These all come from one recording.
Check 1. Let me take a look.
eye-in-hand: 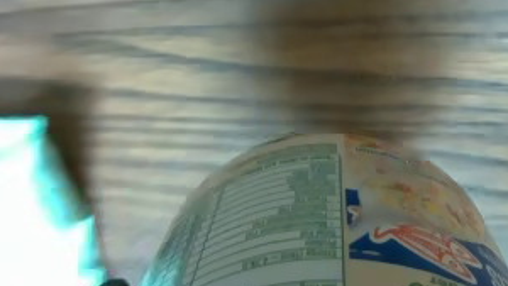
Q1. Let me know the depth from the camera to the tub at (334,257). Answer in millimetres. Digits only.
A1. 72

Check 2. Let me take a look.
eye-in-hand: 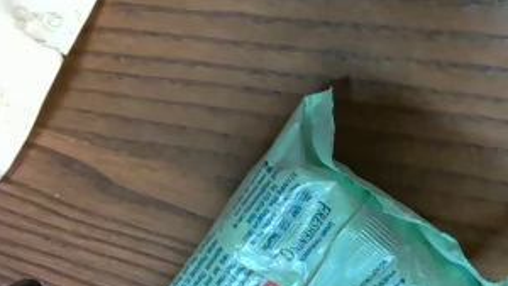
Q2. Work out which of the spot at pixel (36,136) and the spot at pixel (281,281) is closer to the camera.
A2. spot at pixel (281,281)

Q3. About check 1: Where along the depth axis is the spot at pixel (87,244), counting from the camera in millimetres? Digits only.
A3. 184

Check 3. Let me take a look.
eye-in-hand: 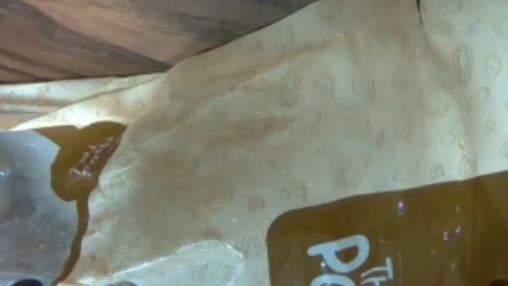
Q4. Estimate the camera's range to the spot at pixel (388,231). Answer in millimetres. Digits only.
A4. 121

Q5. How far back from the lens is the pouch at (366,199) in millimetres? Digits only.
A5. 119

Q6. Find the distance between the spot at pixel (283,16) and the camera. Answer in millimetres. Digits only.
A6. 138

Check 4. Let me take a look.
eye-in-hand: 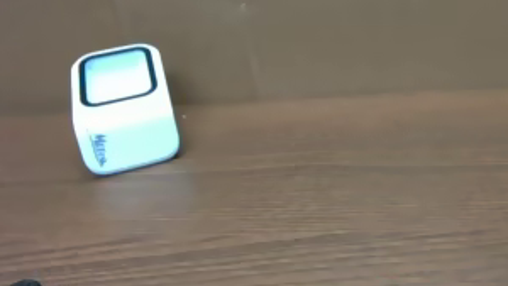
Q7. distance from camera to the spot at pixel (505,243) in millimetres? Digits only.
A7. 365

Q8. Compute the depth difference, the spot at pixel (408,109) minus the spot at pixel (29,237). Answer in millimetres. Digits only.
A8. 87

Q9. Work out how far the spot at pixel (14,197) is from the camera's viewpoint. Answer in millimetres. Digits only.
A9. 555

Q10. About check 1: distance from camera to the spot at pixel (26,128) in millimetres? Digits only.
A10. 143

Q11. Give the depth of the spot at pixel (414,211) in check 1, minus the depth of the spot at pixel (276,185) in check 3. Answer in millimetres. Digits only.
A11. -39

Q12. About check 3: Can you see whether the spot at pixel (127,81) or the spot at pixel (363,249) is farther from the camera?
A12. spot at pixel (127,81)

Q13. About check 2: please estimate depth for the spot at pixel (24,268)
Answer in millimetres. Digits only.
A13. 204

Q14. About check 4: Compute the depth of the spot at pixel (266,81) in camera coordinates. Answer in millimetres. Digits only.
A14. 655

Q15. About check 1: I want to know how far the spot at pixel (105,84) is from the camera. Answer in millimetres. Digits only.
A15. 167

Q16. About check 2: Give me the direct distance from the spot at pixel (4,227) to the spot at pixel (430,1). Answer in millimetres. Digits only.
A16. 159

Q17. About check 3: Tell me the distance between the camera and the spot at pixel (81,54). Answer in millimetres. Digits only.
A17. 158

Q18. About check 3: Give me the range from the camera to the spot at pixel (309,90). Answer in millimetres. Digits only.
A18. 120

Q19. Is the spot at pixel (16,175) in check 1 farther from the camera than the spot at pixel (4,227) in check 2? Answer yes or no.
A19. no

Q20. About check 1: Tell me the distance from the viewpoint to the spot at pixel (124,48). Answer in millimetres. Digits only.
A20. 161

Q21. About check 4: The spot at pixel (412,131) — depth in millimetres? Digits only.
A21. 531

